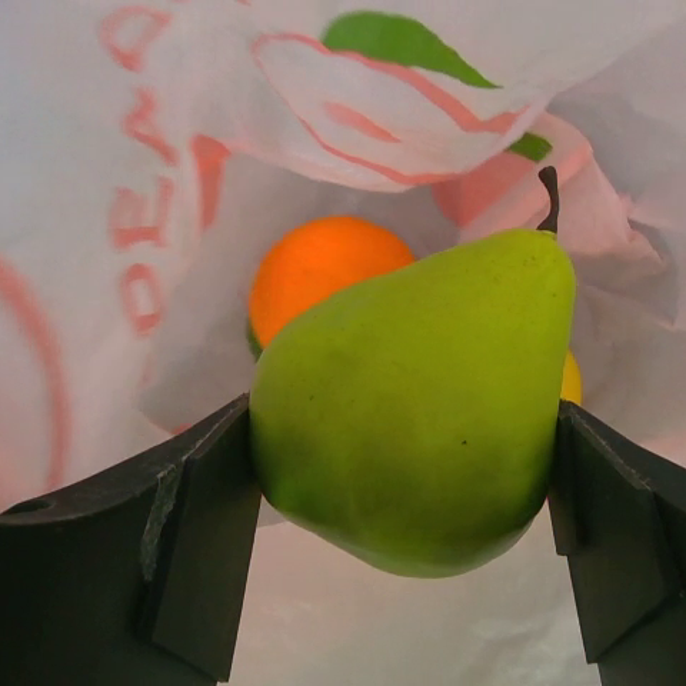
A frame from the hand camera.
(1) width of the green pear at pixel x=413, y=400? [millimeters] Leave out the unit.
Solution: 76
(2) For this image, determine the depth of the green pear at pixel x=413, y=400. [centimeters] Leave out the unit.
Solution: 10.6
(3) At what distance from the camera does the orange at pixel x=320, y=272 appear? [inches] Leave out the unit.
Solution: 9.4
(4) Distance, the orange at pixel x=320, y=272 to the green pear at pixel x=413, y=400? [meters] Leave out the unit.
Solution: 0.145
